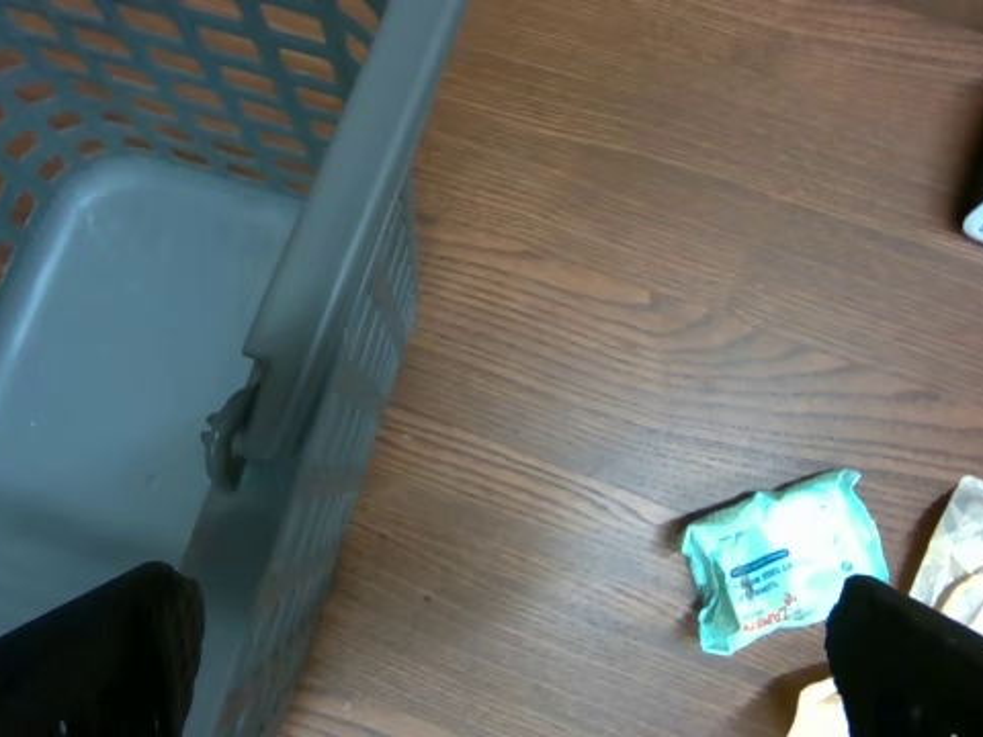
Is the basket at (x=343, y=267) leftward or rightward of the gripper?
Measured against the claw, the basket at (x=343, y=267) lies left.
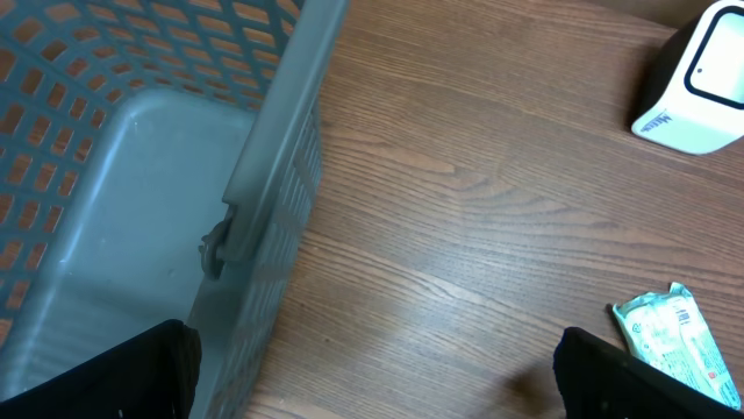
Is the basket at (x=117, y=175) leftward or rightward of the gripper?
Measured against the claw, the basket at (x=117, y=175) lies left.
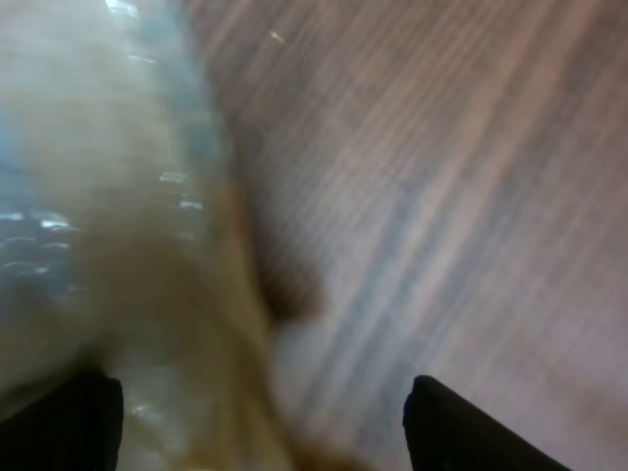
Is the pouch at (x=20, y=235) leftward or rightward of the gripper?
Measured against the claw, the pouch at (x=20, y=235) lies left.
